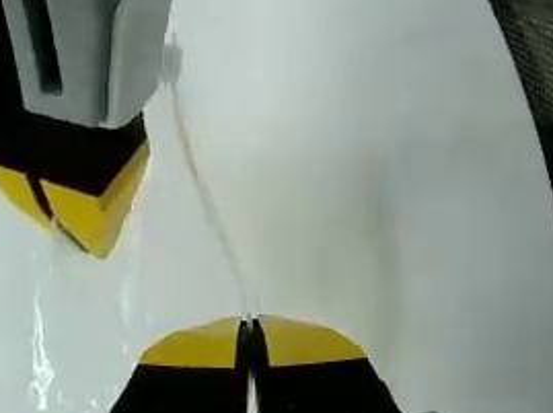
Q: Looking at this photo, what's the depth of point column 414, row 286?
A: 16.7 centimetres
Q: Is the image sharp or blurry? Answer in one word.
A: Blurry
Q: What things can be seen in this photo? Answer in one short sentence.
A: There are two black and yellow grippers, one with a grey part, a thin pale strip, a white surface and a dark mesh-like area.
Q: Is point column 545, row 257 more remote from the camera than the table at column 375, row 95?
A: no
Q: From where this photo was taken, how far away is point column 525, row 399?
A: 13.6 centimetres
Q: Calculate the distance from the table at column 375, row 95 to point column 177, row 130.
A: 11.5 centimetres
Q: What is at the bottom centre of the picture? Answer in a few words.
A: gripper fingers
